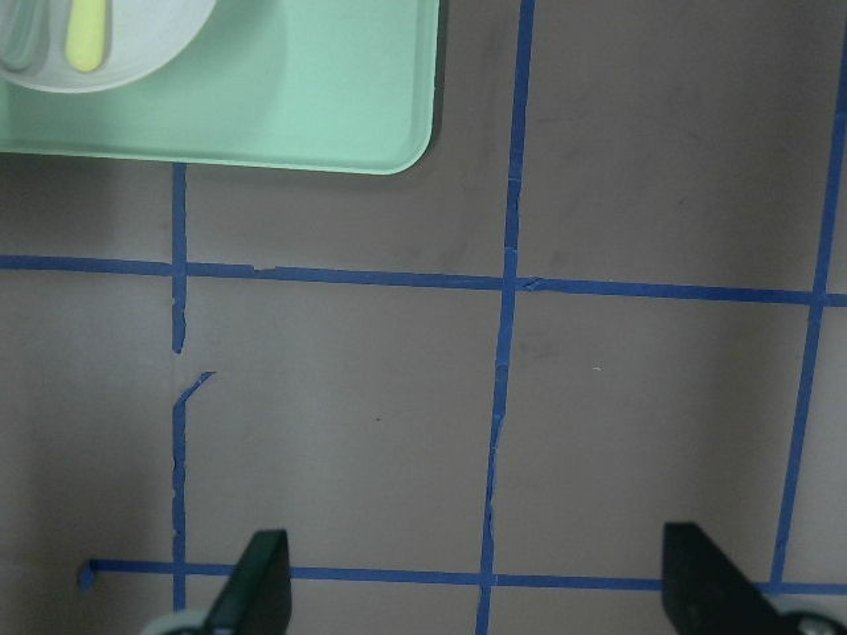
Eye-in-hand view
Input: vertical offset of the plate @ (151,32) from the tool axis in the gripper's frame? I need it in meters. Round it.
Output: 0.23m up
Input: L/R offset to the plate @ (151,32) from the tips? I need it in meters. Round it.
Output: 0.20m left
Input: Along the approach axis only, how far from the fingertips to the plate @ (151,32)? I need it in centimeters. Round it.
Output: about 28cm
